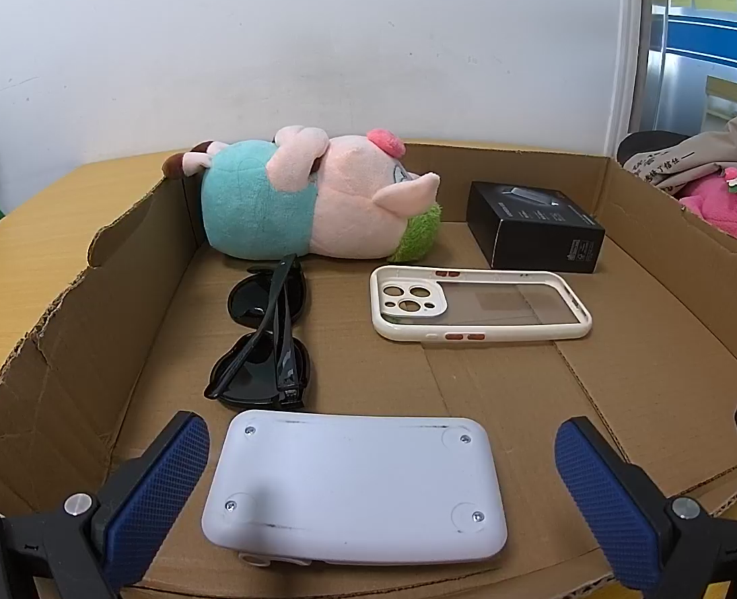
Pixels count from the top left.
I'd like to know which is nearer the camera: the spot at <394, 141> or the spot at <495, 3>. The spot at <394, 141>
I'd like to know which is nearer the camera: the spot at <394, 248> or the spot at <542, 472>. The spot at <542, 472>
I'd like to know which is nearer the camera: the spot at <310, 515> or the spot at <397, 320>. The spot at <310, 515>
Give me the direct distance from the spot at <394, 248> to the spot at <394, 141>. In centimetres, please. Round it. Around 8 cm
